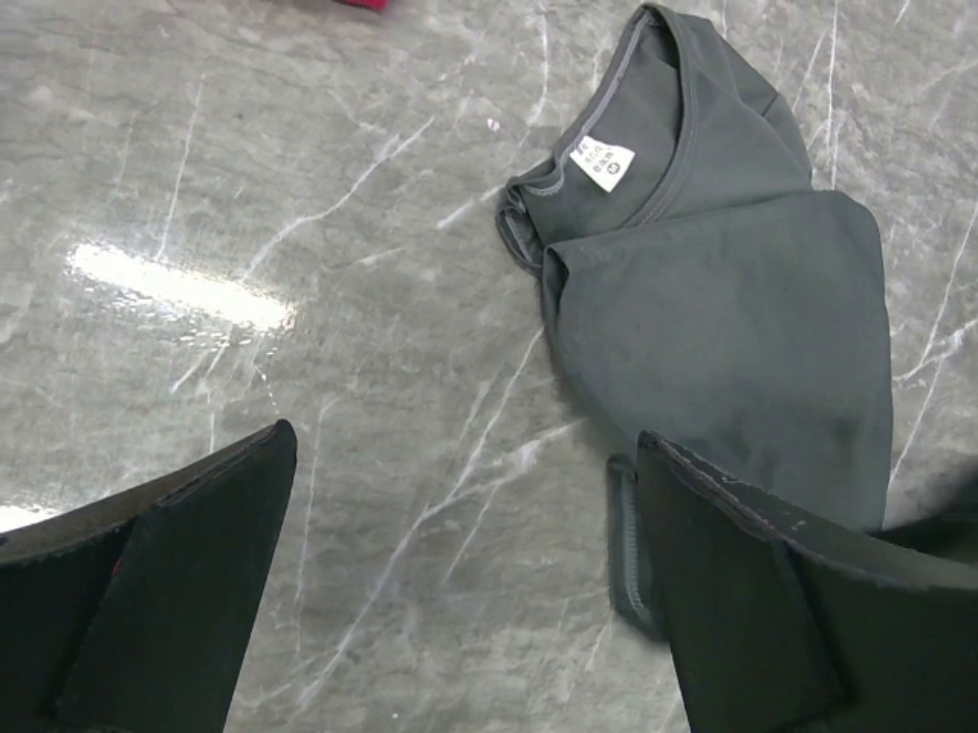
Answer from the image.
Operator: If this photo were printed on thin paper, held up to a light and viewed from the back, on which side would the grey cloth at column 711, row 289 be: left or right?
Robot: left
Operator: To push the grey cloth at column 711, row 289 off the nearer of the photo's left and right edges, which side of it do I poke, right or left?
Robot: left
